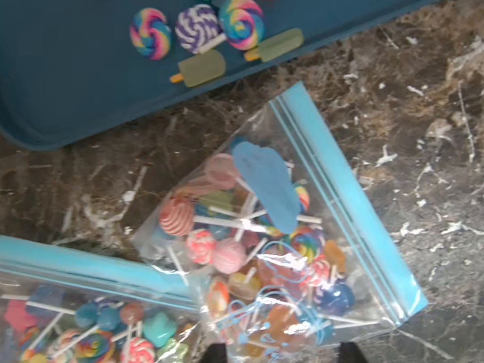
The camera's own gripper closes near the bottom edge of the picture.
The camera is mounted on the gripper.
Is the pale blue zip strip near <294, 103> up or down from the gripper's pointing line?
up
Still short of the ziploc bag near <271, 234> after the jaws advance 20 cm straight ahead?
no
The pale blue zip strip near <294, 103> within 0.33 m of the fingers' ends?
yes
